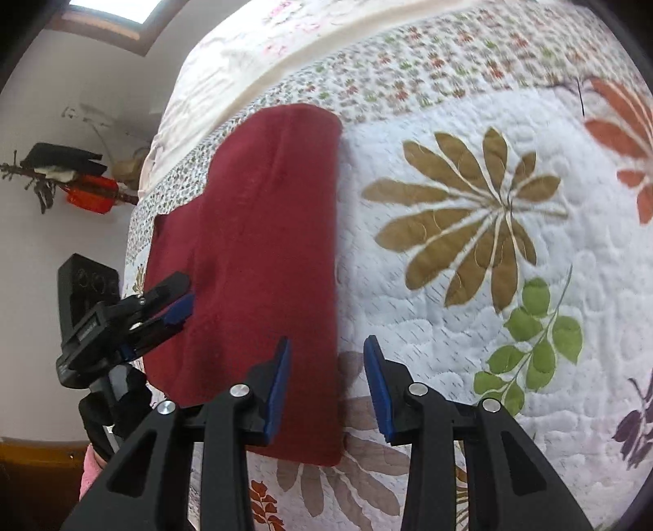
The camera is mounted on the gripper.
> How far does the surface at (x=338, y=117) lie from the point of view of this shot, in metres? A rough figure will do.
0.21 m
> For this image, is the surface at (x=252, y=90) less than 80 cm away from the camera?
yes
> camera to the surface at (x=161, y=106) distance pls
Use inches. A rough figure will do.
55 in
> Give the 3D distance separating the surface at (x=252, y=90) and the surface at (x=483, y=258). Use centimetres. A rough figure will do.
41 cm
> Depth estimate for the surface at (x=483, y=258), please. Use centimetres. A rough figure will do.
13 cm
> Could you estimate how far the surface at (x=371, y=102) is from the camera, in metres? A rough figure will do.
0.20 m
